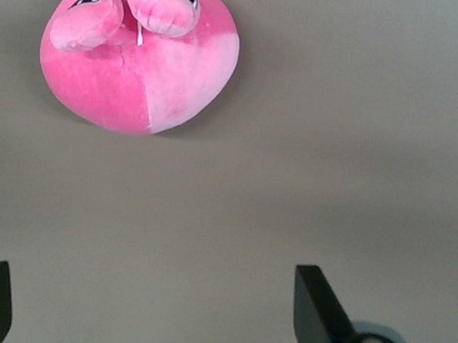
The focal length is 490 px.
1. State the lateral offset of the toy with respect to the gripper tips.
left 26 millimetres
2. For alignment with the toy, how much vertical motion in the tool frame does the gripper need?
up 69 millimetres
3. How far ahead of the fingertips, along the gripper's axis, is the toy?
241 millimetres
